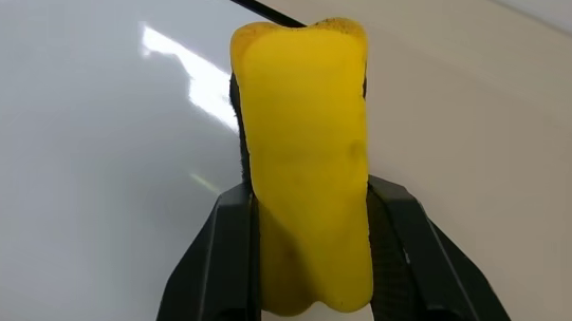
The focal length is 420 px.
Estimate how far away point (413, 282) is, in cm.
6.6
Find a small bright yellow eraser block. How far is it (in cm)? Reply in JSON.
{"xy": [299, 77], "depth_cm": 8.0}
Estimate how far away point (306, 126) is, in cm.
8.0
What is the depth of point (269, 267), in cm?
8.0
